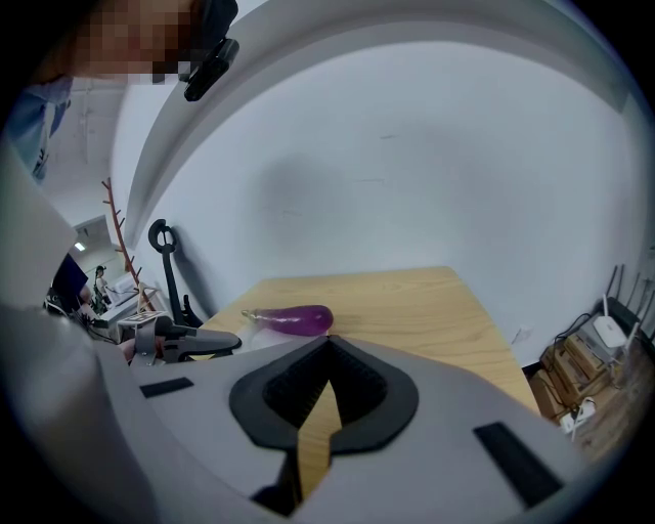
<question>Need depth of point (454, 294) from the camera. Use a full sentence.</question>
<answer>Relative to the camera, point (454, 294) sits at a depth of 9.1 inches.</answer>
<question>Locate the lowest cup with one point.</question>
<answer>I can't spot any lowest cup.</answer>
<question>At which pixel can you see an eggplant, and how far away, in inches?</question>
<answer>(293, 319), 8.8 inches</answer>
